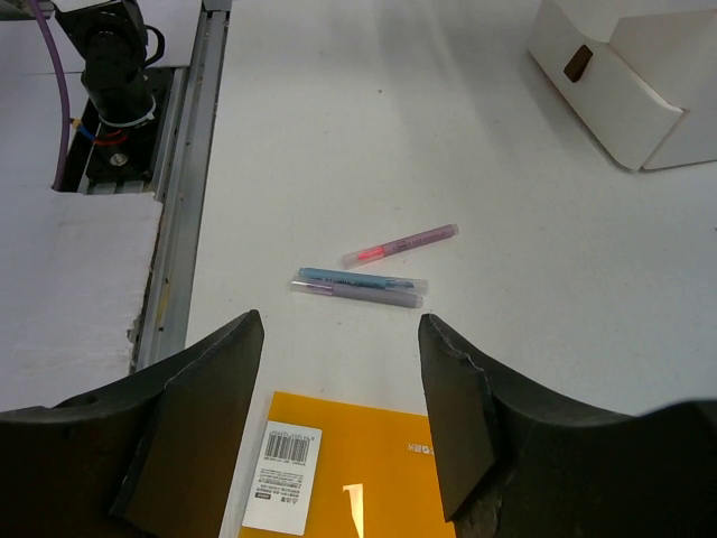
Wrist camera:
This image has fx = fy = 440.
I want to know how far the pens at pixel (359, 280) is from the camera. 15.9 inches
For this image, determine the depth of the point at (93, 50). 16.7 inches
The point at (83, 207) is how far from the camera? 17.9 inches
